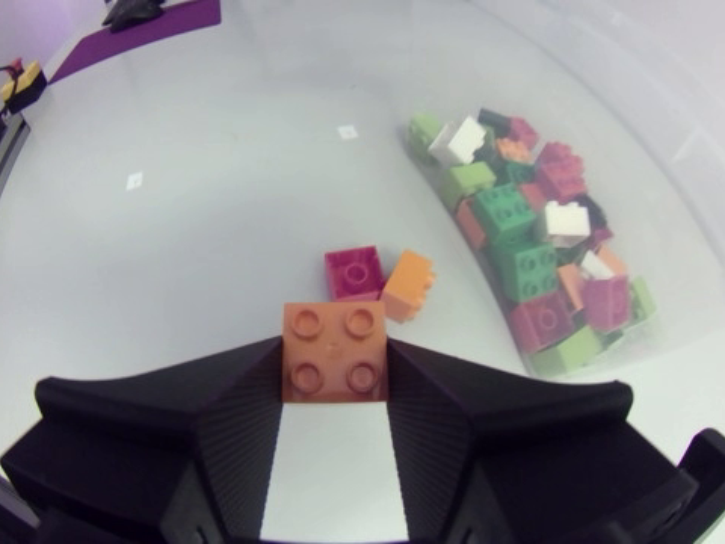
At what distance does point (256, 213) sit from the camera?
0.788 ft

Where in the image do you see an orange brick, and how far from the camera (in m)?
[334, 351], 0.095 m

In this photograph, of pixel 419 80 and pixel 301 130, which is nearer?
pixel 419 80

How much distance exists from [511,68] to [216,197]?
22.0cm

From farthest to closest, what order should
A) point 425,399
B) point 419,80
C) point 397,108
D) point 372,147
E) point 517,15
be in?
point 397,108 > point 372,147 > point 419,80 > point 517,15 > point 425,399

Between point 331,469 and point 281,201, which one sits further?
point 281,201

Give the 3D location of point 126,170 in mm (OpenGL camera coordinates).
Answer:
(-218, 93, -253)

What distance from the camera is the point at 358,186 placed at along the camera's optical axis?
0.26 m

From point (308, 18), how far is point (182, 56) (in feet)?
0.70

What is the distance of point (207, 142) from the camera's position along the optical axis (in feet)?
0.90

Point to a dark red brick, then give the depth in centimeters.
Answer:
(354, 272), 20.5 centimeters

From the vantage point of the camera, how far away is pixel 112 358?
0.576ft

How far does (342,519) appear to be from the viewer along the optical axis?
0.495ft

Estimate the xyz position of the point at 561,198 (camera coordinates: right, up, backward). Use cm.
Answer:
(8.9, 3.1, -13.3)

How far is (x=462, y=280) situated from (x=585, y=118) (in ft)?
0.47

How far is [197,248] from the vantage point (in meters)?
0.22

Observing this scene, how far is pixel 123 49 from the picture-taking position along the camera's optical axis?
1.284 feet

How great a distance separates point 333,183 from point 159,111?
227mm

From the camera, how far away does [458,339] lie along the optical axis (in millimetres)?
209
